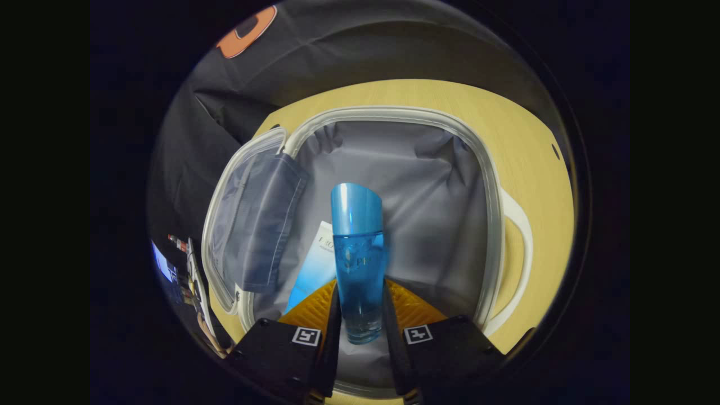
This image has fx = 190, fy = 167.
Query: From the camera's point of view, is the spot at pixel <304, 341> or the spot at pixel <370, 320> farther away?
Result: the spot at pixel <370, 320>
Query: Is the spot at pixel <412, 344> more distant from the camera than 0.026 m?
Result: yes
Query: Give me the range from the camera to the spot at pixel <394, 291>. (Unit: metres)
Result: 0.12 m
